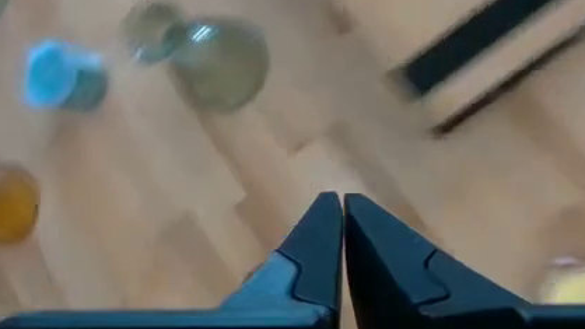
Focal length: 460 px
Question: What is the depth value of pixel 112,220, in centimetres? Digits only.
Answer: 36.5

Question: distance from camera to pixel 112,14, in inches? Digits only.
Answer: 14.6

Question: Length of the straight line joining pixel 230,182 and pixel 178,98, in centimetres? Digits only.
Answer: 7.8

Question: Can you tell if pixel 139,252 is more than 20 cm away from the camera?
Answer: yes

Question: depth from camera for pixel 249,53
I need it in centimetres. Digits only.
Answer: 32.9

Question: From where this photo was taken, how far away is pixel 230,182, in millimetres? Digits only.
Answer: 331

